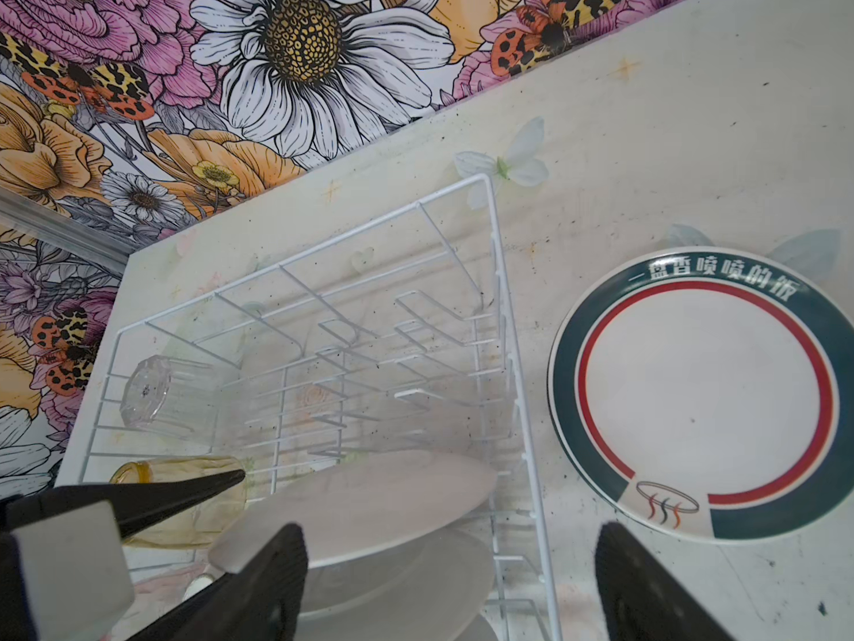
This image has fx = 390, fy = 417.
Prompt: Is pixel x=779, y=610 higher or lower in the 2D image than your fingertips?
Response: lower

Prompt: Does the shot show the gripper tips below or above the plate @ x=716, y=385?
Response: below

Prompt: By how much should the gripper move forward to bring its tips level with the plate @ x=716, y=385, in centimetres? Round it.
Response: about 15 cm

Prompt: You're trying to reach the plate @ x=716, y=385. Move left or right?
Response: right

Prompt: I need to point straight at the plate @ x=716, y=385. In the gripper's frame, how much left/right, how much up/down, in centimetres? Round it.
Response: 18 cm right; 6 cm down

